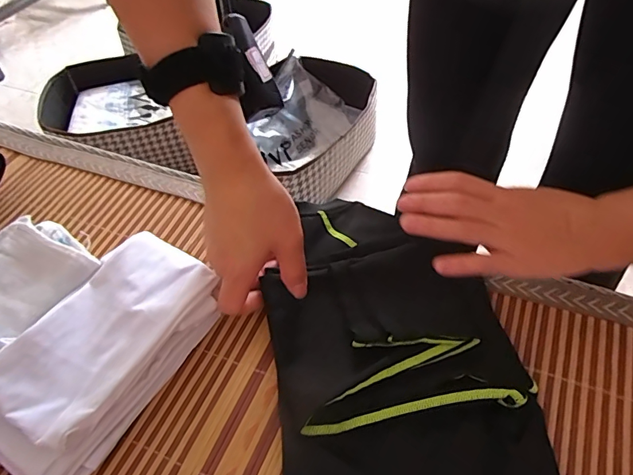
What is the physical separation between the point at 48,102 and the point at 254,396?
1140 millimetres

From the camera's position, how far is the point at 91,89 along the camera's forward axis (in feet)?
4.11

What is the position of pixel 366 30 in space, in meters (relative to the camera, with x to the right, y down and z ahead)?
(0.266, -1.101, 2.436)

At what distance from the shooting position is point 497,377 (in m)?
0.30

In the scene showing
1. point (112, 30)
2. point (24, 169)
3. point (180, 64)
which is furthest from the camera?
point (112, 30)

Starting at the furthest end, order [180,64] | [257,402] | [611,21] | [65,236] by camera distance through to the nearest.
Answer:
1. [611,21]
2. [65,236]
3. [257,402]
4. [180,64]

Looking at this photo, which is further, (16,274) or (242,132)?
(16,274)

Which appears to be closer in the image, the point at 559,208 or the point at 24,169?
the point at 559,208

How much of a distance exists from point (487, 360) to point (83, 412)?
0.27 metres

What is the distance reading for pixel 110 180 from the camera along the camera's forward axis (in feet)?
1.52

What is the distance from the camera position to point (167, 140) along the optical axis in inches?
42.89

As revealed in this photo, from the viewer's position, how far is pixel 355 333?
0.33m

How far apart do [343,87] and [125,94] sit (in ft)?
1.97

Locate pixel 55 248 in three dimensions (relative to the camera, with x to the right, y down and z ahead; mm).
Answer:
(-207, 9, 350)

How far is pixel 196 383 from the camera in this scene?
327mm

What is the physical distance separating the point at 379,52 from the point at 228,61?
2.36m

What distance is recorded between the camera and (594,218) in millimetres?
313

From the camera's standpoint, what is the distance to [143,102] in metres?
1.23

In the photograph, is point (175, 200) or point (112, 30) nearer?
point (175, 200)

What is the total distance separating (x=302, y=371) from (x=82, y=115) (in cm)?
111.7

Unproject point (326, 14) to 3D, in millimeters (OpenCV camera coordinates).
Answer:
(51, -1161, 2385)

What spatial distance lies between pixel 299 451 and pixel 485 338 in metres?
0.16

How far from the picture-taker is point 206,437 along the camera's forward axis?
11.82 inches
